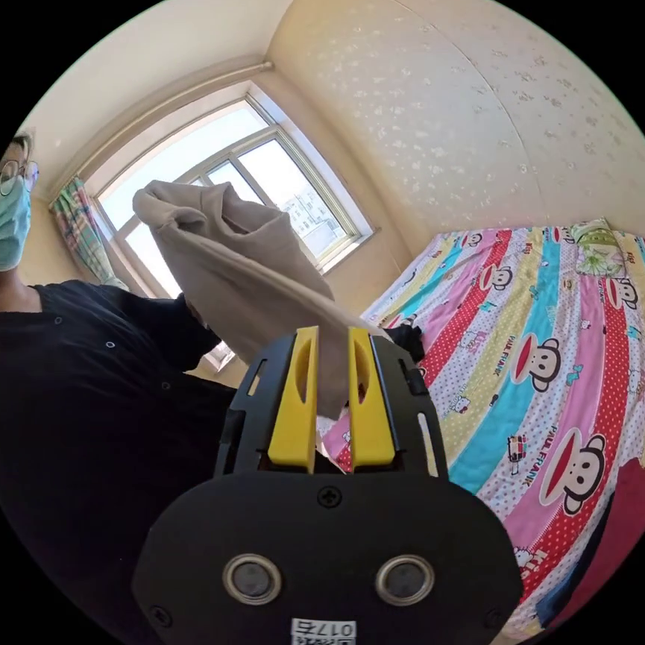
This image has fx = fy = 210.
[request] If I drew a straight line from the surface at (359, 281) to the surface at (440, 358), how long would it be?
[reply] 1.35 m.
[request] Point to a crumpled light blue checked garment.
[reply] Not in the image.
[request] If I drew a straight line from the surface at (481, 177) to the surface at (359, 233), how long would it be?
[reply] 1.36 m.
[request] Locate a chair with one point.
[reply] Not in frame.
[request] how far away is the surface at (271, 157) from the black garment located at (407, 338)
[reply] 2.23 m.
